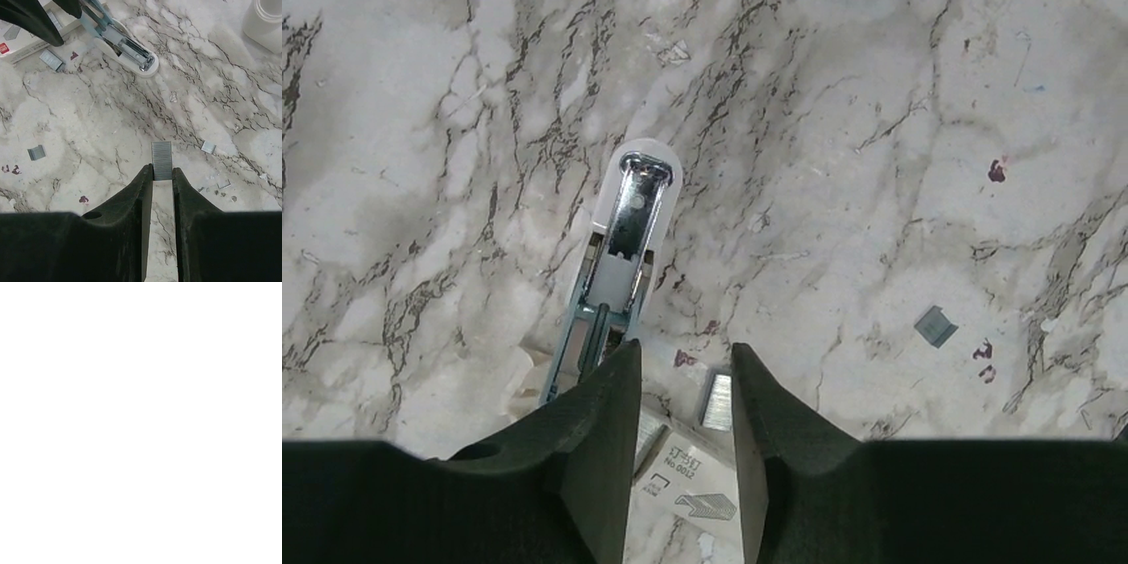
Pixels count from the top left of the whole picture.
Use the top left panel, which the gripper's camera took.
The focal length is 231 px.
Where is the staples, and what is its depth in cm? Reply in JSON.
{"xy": [161, 159], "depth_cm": 14.8}
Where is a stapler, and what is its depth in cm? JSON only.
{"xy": [125, 49], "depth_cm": 22.8}
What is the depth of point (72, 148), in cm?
24.1
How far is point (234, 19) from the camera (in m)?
0.241
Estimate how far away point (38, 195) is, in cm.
24.1
